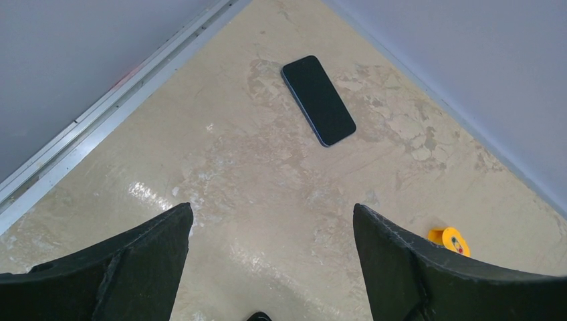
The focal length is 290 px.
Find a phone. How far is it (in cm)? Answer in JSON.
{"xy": [305, 78], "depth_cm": 46.5}
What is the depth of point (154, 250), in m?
0.104
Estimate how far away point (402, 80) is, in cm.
54.1
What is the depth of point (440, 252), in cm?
8.6
